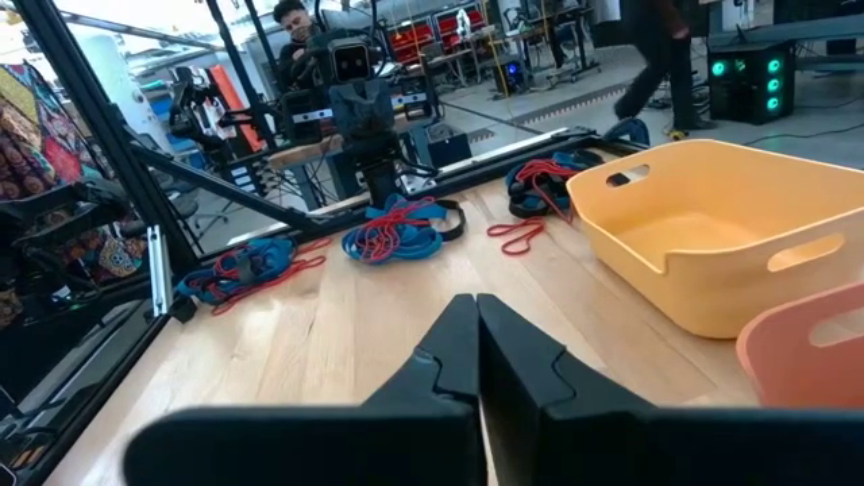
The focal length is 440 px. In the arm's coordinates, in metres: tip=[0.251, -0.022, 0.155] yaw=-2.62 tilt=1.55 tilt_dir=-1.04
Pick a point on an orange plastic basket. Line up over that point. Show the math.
Orange plastic basket: at (810, 354)
Going straight down, the gripper lands: below the picture
Error right in the picture ≈ 0.143 m
Error up in the picture ≈ 0.078 m
Picture right, in the arm's axes = (cos(yaw), sin(yaw)) = (cos(-2.62), sin(-2.62)) = (-0.867, -0.498)
Picture up, in the arm's axes = (-sin(yaw), cos(yaw)) = (0.498, -0.867)
Move = error right × picture right + error up × picture up = 0.143 × (-0.867, -0.498) + 0.078 × (0.498, -0.867) = (-0.085, -0.139) m
Goal = tip + move = (0.251, -0.022) + (-0.085, -0.139) = (0.166, -0.161) m
Length of the move = √((-0.085)² + (-0.139)²) = 0.163 m
Lined up before the move (within 0.02 m)? 0.163 ≥ 0.02, so no
